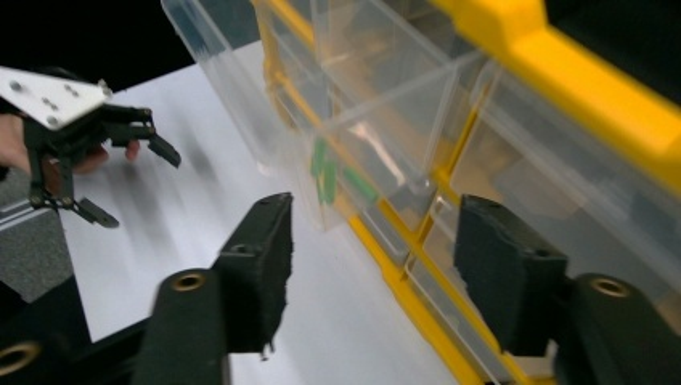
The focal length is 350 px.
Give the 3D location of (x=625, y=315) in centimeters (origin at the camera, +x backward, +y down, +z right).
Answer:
(-5.9, 2.1, 4.9)

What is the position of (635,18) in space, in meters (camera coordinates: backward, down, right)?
(-0.115, -0.058, 0.098)

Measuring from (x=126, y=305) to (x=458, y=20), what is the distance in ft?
1.35

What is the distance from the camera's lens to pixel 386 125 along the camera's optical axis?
128 mm

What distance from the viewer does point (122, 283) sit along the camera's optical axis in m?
0.39

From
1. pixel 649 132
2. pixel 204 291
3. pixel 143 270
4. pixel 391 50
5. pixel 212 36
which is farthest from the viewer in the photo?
pixel 143 270

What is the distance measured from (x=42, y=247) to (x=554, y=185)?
1449 millimetres

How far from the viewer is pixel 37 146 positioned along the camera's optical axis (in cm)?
32.4

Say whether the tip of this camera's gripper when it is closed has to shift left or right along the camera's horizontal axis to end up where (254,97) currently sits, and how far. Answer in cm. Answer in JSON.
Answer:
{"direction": "left", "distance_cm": 3.7}

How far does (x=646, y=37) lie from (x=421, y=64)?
72 mm

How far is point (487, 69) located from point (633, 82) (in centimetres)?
4.1

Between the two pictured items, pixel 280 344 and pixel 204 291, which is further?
pixel 280 344

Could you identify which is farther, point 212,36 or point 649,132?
point 212,36

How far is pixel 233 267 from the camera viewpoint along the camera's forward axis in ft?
0.24

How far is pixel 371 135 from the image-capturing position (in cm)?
12.8

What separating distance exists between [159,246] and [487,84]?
400 mm

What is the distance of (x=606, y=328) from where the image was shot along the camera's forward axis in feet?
0.18

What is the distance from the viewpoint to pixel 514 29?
110 millimetres

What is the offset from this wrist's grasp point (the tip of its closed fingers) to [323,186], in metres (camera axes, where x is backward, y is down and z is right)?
(-0.025, -0.011, -0.015)

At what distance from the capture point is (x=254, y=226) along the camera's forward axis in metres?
0.09

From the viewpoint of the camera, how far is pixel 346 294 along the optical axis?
0.37m

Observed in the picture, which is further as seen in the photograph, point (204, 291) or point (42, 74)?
point (42, 74)

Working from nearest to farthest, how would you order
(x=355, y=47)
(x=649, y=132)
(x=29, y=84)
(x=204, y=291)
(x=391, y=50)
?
1. (x=204, y=291)
2. (x=649, y=132)
3. (x=391, y=50)
4. (x=355, y=47)
5. (x=29, y=84)

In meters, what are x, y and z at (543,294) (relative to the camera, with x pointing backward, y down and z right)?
(-0.071, 0.021, 0.042)

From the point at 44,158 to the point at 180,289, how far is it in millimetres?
371

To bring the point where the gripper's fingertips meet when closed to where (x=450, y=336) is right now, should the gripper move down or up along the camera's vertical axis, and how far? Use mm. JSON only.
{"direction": "down", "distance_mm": 124}

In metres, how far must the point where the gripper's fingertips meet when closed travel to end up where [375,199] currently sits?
0.07
